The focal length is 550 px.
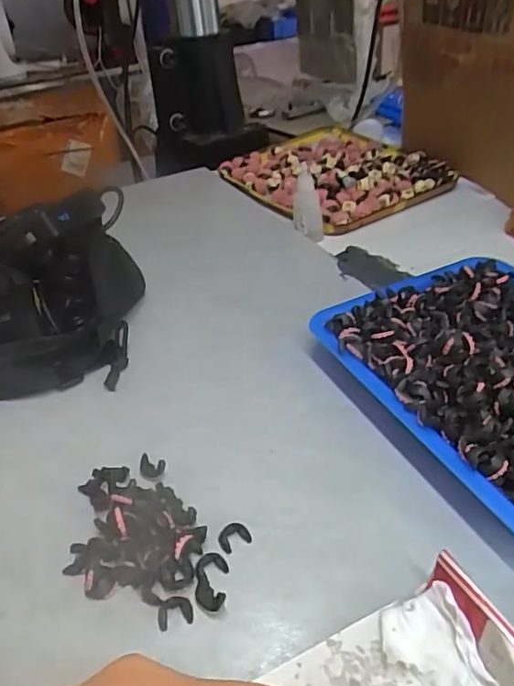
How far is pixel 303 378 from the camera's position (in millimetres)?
383

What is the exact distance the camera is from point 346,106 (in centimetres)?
100.1

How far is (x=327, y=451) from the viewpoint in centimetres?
32.9

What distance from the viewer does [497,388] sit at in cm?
29.9

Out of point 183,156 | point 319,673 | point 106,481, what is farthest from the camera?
point 183,156

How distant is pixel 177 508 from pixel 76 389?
0.141 meters

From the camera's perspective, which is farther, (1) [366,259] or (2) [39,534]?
(1) [366,259]

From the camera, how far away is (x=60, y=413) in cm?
37.3

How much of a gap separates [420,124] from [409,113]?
0.069 feet

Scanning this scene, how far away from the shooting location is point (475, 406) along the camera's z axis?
0.966 ft

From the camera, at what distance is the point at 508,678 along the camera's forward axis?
0.675 ft

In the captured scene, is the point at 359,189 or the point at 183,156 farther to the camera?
the point at 183,156

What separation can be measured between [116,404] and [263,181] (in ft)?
1.248

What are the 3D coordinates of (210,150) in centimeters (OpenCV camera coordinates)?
(-8.2, -33.8, 96.1)

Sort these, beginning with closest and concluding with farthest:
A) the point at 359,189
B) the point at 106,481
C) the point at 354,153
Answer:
the point at 106,481
the point at 359,189
the point at 354,153

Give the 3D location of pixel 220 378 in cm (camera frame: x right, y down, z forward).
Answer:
(-2.7, 2.6, 39.9)

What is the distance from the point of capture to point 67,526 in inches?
11.78

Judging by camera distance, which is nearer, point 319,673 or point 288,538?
point 319,673

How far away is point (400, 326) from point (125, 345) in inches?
8.14

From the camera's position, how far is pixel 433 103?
61.5cm

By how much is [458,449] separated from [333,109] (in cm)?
88.4

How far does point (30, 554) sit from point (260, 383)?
0.581ft

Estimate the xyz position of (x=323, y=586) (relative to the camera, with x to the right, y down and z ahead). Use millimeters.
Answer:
(32, 115, 261)
